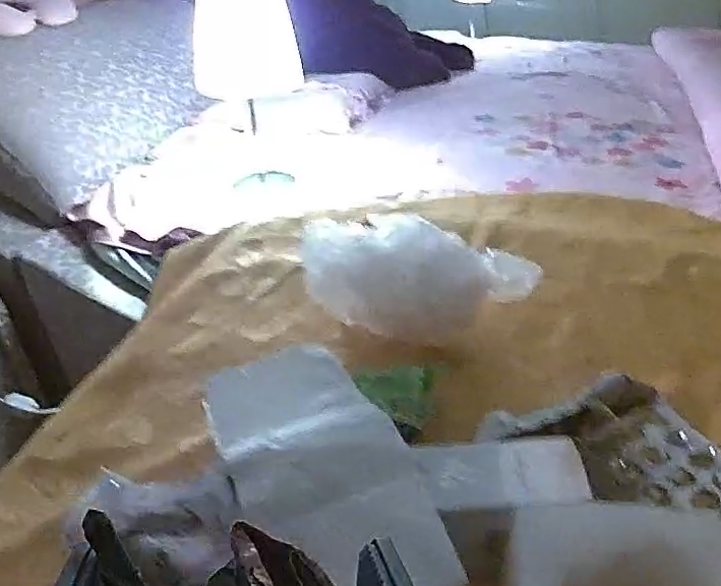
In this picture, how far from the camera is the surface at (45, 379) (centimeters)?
The surface at (45, 379) sits about 108.8 centimeters away.
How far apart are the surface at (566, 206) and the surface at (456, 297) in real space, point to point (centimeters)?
About 24.7 centimeters apart.
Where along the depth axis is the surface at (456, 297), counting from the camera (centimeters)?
About 29.6 centimeters.
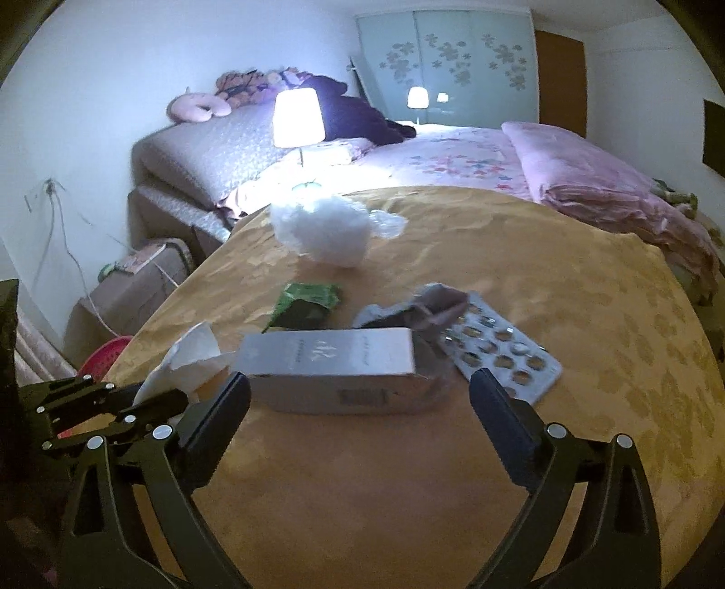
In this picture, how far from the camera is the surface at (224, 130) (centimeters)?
The surface at (224, 130) sits about 99.9 centimeters away.
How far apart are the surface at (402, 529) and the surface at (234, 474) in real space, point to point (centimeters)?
About 9.3 centimeters apart.
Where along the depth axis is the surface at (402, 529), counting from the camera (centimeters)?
About 9.6 centimeters.
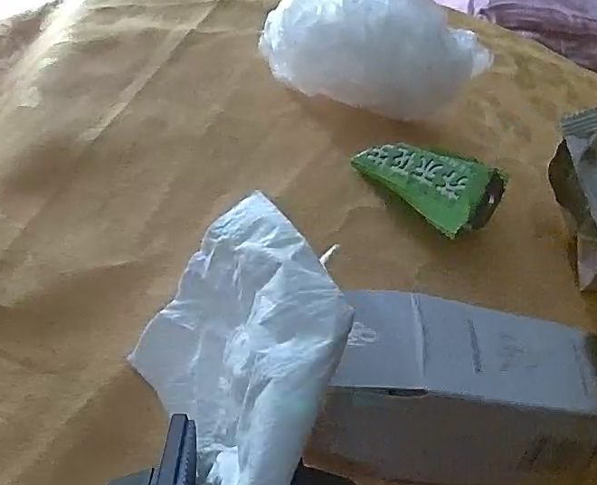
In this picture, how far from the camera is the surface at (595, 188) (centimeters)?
The surface at (595, 188) sits about 21.4 centimeters away.
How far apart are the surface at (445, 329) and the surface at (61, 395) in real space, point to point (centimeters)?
About 9.9 centimeters apart.
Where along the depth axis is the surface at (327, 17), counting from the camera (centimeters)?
About 22.6 centimeters.
